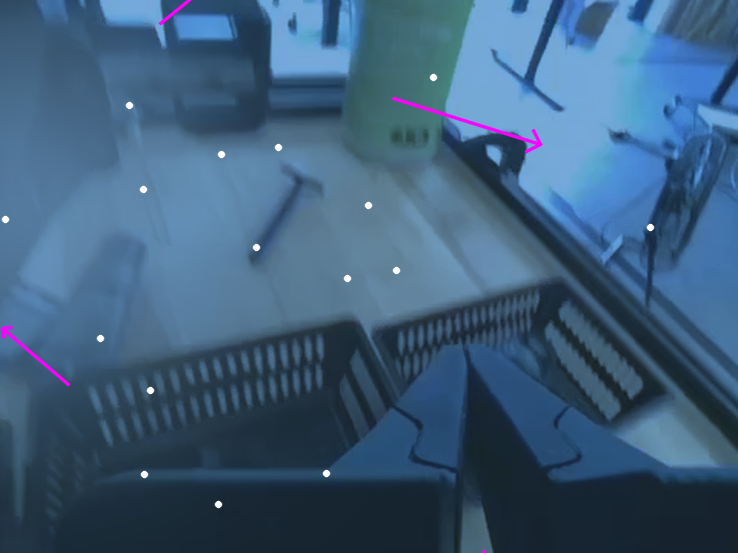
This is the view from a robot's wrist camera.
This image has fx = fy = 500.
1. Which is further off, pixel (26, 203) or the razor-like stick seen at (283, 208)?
Looks like the razor-like stick seen at (283, 208).
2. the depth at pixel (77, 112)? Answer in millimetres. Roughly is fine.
I'd say 168 mm.
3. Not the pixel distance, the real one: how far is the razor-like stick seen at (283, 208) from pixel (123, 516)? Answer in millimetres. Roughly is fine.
Straight line: 394 mm.
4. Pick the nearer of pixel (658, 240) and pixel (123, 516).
Pixel (123, 516).
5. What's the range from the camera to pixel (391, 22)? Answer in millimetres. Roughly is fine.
Roughly 417 mm from the viewpoint.
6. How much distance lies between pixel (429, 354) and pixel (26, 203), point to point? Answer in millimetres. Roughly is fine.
226 mm
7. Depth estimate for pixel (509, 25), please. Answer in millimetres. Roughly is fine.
Estimated at 3822 mm.
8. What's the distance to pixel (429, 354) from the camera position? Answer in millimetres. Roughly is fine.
Depth: 314 mm.
